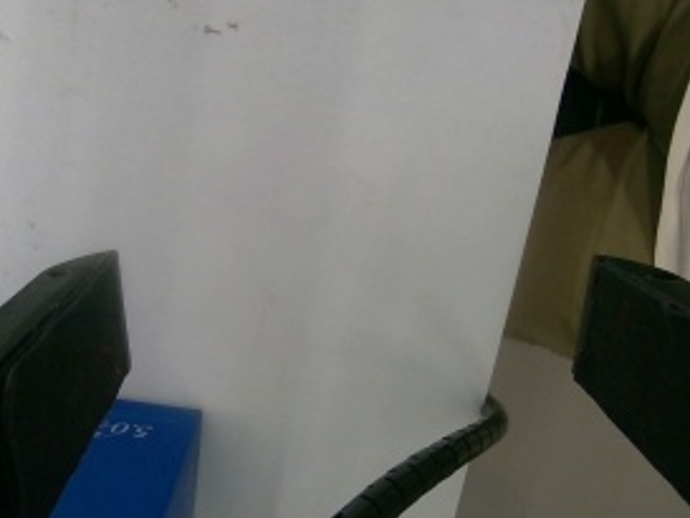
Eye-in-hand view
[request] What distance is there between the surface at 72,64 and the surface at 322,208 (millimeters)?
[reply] 132
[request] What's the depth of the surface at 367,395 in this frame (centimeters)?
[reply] 28.1
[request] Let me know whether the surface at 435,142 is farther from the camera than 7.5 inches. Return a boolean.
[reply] True
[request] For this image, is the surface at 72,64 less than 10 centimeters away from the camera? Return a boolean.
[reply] False
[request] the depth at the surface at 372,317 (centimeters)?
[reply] 27.2
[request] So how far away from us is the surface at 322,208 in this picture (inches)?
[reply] 10.2
